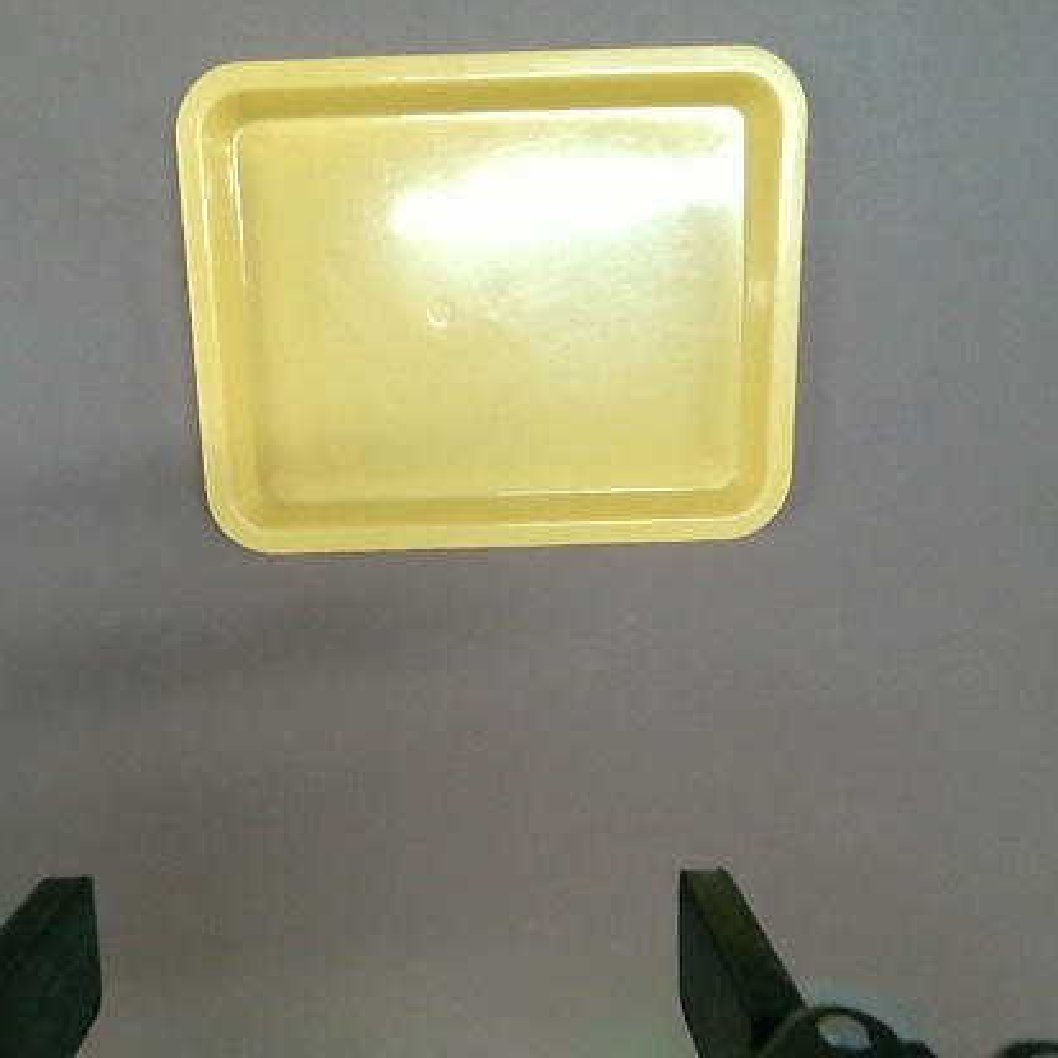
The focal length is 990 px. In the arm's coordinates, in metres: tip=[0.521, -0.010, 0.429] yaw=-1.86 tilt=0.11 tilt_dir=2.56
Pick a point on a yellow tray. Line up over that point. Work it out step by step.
Yellow tray: pixel (494, 282)
Going straight down, the gripper lands at: (449, 473)
Gap right in the image ≈ 0.027 m
Gap up in the image ≈ 0.109 m
Image right, in the arm's axes = (cos(yaw), sin(yaw)) = (cos(-1.86), sin(-1.86)) = (-0.285, -0.958)
Image up, in the arm's axes = (-sin(yaw), cos(yaw)) = (0.958, -0.285)
Move = gap right × image right + gap up × image up = 0.027 × (-0.285, -0.958) + 0.109 × (0.958, -0.285) = (0.097, -0.057) m
Target = tip + move = (0.521, -0.010) + (0.097, -0.057) = (0.618, -0.067) m
Length of the move = √(0.097² + (-0.057)²) = 0.113 m
Lined up before moving (within 0.02 m)? 0.113 ≥ 0.02, so no
